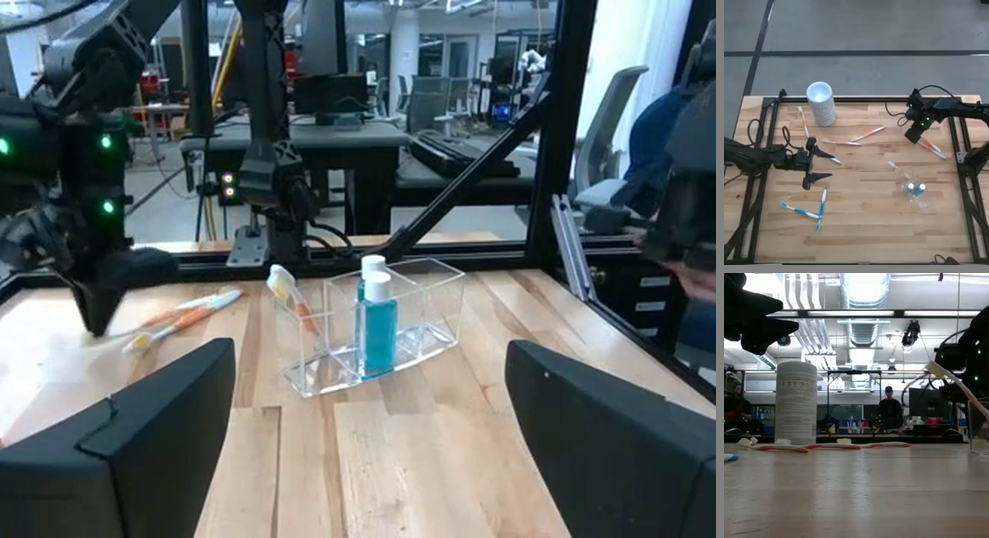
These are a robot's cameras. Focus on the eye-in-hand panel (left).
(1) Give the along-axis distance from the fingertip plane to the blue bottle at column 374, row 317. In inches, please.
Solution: About 11.0 in along the axis.
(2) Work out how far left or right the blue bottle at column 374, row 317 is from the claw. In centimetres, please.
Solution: Should be 2.9 cm right.
